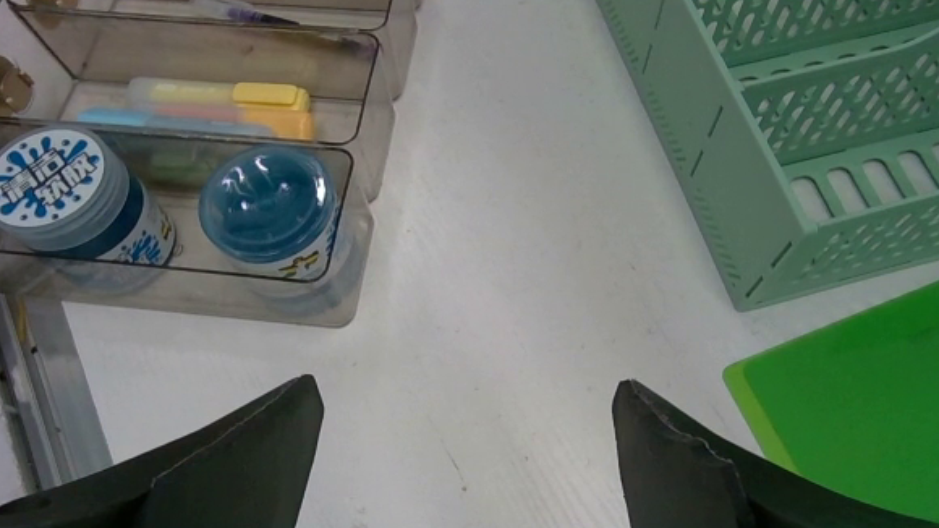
Euclidean distance, fingertips → the round blue-and-white tin at column 59, row 190, in mm?
Answer: approximately 272 millimeters
need to line the fingers up with the green folder at column 883, row 405, which way, left or right?
Answer: right
Forward distance along the gripper's axis, fingertips to the green folder at column 883, row 405, in mm?
Answer: approximately 96 millimeters
